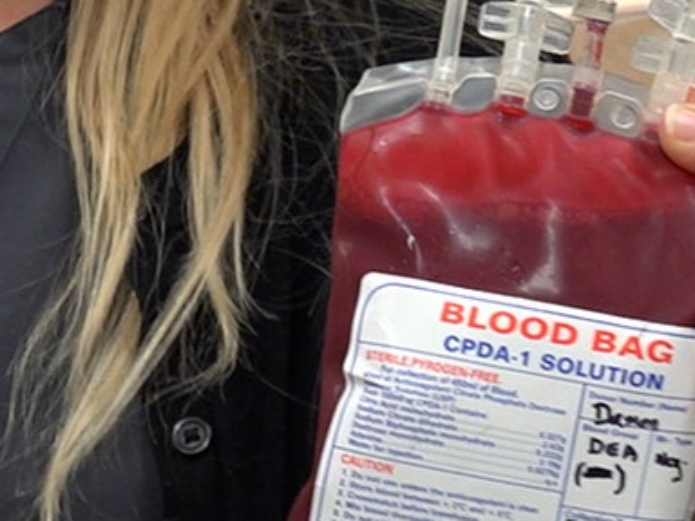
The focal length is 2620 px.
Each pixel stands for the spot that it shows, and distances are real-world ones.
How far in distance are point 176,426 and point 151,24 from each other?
0.63ft

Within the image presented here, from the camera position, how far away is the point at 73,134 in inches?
46.9

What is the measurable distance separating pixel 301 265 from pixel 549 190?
279 mm

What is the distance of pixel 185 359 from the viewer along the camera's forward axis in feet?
3.75

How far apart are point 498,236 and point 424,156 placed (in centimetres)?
4

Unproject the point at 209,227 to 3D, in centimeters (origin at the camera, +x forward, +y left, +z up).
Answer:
(115, 6, 1)

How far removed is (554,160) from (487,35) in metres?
0.05

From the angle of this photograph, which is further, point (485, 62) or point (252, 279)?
point (252, 279)

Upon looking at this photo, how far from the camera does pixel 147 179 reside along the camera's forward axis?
118 cm

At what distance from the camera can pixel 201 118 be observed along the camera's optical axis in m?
1.18

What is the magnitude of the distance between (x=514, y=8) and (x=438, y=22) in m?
0.30

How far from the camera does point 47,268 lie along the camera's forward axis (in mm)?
1180

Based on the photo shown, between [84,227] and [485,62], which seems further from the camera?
[84,227]

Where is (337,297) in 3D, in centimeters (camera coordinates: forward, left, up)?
(92, 0, -1)

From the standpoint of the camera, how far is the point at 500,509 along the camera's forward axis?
0.89 meters

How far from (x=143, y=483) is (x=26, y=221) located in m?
0.14

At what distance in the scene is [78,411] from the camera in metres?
1.13

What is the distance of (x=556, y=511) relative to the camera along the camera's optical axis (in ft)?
2.93

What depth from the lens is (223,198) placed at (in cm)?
116

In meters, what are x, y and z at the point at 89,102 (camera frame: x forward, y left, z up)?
(1.20, 0.12, 0.07)
